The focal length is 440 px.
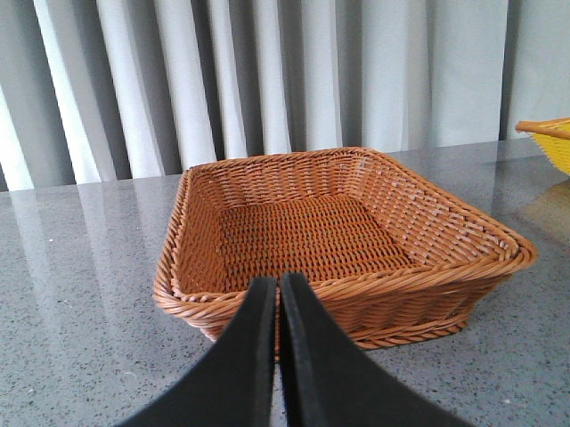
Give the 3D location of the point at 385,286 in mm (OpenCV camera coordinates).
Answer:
(56, 53, 248)

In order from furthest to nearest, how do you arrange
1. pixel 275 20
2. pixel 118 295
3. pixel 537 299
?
pixel 275 20, pixel 118 295, pixel 537 299

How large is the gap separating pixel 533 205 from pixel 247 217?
0.34 meters

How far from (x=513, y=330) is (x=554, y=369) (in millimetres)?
40

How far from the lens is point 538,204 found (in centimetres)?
52.4

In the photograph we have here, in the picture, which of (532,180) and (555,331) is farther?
(532,180)

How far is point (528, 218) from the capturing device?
0.49 m

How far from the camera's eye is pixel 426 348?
294 millimetres

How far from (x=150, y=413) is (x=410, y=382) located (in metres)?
0.24

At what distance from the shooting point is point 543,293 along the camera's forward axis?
347 millimetres

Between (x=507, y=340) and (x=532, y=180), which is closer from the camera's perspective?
(x=507, y=340)

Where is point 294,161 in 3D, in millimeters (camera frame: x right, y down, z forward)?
(11, -41, 558)

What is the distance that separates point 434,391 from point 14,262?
0.43 metres

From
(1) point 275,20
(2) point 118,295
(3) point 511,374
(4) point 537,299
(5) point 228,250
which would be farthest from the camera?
(1) point 275,20

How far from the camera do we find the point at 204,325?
0.24 metres

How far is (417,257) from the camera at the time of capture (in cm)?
38.4

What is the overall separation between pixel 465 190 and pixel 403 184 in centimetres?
18.3

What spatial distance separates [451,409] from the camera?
0.25 metres

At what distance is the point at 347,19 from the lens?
0.74 m

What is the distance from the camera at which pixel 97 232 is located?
1.758ft

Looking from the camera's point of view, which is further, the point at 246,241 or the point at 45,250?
the point at 45,250

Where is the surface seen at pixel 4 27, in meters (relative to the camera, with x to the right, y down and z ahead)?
(-0.419, -0.249, 0.655)

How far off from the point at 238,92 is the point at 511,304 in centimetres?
54.1
